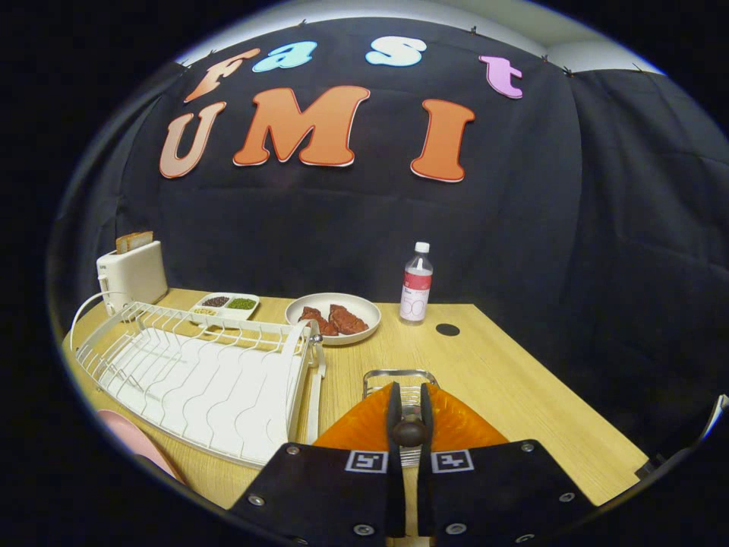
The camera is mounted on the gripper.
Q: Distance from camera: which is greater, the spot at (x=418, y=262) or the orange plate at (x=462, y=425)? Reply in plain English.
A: Between the orange plate at (x=462, y=425) and the spot at (x=418, y=262), the one that lies farther from the camera is the spot at (x=418, y=262).
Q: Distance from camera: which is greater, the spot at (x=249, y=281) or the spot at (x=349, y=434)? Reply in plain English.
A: Between the spot at (x=349, y=434) and the spot at (x=249, y=281), the one that lies farther from the camera is the spot at (x=249, y=281).
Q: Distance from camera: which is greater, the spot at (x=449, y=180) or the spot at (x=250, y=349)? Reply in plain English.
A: Between the spot at (x=250, y=349) and the spot at (x=449, y=180), the one that lies farther from the camera is the spot at (x=449, y=180).
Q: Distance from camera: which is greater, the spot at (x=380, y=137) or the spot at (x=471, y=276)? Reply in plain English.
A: Between the spot at (x=471, y=276) and the spot at (x=380, y=137), the one that lies farther from the camera is the spot at (x=471, y=276).
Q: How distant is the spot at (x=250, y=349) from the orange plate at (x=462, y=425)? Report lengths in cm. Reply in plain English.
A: The orange plate at (x=462, y=425) and the spot at (x=250, y=349) sit about 35.5 centimeters from each other.
